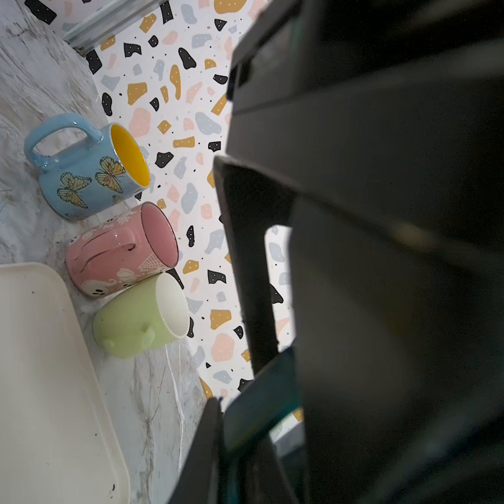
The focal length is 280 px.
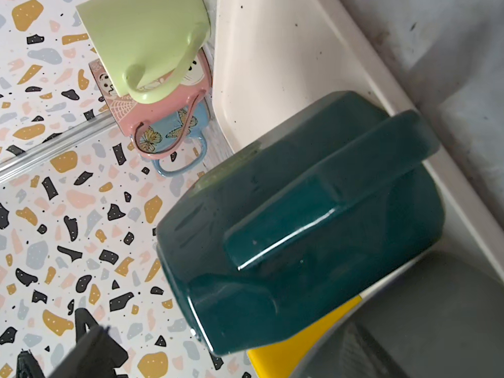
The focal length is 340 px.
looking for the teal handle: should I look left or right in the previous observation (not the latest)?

left

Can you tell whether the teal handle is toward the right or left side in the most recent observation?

right

